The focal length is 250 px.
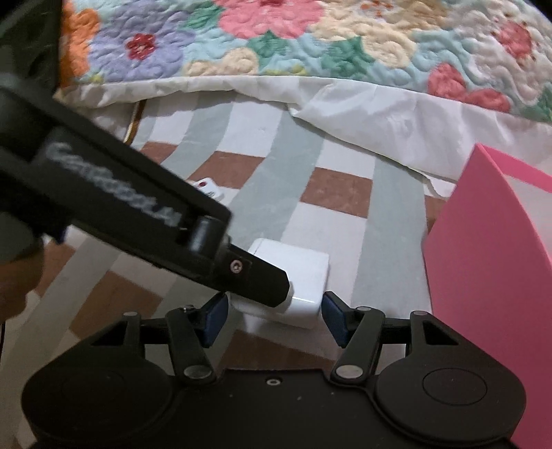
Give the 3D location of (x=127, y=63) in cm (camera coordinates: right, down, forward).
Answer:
(-20.5, -24.9, 25.9)

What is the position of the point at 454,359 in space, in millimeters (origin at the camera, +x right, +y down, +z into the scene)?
(52, 34, 53)

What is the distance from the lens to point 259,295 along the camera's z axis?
11.2 cm

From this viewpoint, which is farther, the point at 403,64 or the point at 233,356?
the point at 403,64

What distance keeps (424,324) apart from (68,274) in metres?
0.290

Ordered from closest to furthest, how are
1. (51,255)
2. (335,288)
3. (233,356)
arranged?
(233,356), (335,288), (51,255)

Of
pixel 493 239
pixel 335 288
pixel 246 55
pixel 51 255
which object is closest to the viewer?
pixel 493 239

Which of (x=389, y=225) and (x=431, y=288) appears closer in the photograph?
(x=431, y=288)

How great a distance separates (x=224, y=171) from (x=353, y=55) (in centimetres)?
20.8

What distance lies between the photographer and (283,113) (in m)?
0.312

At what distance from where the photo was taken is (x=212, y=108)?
329 mm

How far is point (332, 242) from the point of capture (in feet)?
0.707

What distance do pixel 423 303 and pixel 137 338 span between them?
0.193 meters

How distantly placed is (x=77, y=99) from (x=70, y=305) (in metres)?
0.324

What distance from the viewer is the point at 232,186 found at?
0.889 feet

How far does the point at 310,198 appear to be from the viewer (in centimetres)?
25.2

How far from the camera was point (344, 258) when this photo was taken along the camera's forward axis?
8.07 inches

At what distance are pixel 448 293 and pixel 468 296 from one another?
27 millimetres

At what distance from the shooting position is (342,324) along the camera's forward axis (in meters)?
0.100

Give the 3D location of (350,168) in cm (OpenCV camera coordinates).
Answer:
(9.2, -8.3, 28.3)

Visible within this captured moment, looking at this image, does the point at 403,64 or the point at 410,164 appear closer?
the point at 403,64

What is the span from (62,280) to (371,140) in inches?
14.74

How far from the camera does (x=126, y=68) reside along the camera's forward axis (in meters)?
0.263
